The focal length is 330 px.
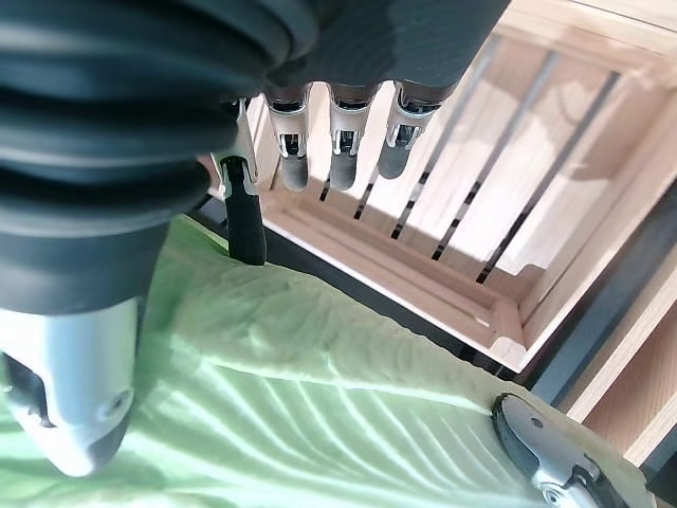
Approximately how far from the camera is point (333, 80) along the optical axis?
0.280 feet

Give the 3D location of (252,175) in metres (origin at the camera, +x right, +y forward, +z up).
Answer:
(-0.028, 0.132, 0.037)

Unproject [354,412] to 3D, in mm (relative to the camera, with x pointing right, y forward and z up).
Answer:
(11, 109, -47)

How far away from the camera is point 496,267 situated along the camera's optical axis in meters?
0.526

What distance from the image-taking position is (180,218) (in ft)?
0.377

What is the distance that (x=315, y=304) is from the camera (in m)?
0.117

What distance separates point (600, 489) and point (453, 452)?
57mm

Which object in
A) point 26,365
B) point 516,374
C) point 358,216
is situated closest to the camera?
point 26,365

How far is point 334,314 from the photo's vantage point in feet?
0.389

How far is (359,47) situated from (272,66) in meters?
0.024

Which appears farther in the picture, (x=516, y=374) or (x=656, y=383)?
(x=516, y=374)

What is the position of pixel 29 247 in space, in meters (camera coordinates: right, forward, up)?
(-0.041, 0.047, 0.003)

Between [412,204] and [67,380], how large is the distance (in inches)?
22.12

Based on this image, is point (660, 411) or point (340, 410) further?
point (660, 411)

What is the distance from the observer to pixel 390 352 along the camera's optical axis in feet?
0.398

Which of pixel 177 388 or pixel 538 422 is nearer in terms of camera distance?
pixel 177 388

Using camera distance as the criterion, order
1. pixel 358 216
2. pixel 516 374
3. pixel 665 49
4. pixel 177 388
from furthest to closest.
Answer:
pixel 358 216
pixel 516 374
pixel 665 49
pixel 177 388

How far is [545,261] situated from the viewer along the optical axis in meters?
0.492

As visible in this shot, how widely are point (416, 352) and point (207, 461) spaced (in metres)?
0.079

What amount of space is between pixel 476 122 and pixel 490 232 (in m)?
0.164

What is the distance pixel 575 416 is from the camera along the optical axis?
359 millimetres

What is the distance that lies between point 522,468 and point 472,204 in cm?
46.7

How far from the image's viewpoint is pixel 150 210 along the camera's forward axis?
0.173 ft
